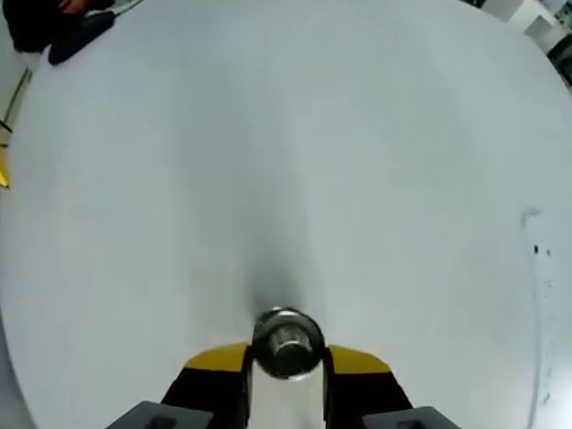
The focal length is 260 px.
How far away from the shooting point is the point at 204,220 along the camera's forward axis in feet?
0.58

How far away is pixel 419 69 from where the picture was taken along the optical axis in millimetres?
235

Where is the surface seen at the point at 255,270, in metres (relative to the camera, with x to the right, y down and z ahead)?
(-0.020, 0.037, 0.171)

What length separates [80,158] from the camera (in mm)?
183

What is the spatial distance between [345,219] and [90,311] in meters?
0.21

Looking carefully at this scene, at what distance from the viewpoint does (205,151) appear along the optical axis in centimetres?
19.0

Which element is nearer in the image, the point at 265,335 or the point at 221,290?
the point at 265,335

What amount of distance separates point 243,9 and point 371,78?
0.18 meters

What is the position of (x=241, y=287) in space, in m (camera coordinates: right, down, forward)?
(-0.029, 0.048, 0.167)

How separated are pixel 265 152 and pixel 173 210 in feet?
0.26

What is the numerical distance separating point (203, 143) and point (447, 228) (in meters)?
0.21

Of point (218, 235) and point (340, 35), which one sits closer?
point (218, 235)

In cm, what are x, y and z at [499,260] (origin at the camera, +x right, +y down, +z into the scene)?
(20.1, 3.9, 18.5)

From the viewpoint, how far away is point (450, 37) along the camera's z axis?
268mm

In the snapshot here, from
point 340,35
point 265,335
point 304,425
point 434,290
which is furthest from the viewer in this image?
point 340,35

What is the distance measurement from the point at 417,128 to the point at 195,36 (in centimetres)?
24.4

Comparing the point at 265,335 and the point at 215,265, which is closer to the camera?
the point at 265,335

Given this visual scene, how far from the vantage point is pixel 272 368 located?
0.10m

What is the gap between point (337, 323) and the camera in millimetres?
165

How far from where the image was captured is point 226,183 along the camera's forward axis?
18.5 centimetres

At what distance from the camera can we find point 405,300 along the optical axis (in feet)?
0.56

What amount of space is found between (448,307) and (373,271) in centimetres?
7.5

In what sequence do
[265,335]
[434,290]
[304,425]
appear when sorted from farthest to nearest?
1. [434,290]
2. [304,425]
3. [265,335]
